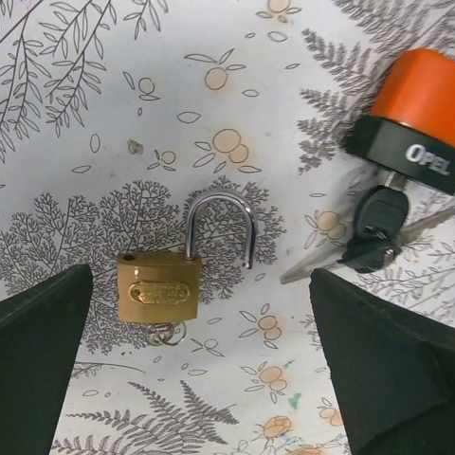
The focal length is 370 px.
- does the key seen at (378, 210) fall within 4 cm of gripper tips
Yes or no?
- no
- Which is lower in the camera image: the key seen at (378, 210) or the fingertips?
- the fingertips
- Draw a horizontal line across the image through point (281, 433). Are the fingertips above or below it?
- above
